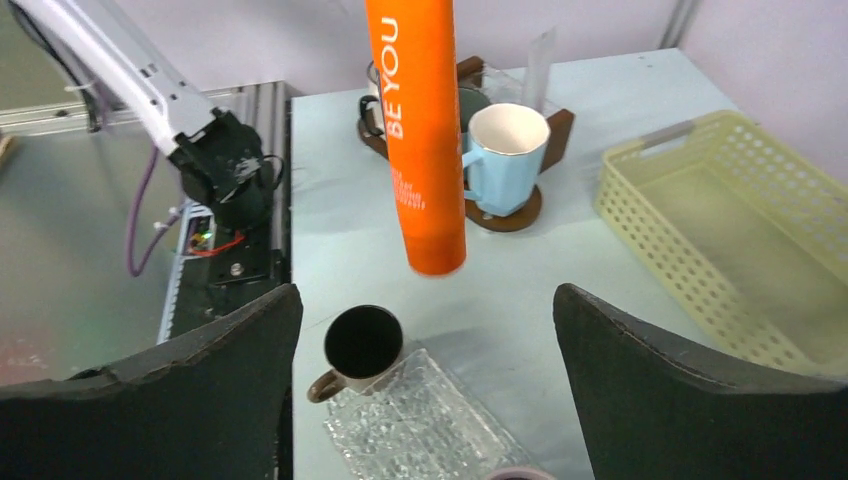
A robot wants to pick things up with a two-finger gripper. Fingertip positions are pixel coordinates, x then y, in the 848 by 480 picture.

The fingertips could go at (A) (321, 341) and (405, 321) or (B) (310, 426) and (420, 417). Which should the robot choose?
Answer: A

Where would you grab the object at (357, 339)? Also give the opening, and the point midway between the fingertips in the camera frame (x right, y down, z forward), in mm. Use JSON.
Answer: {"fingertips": [[322, 349], [417, 350]], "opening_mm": 87, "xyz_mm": [-52, 98, 388]}

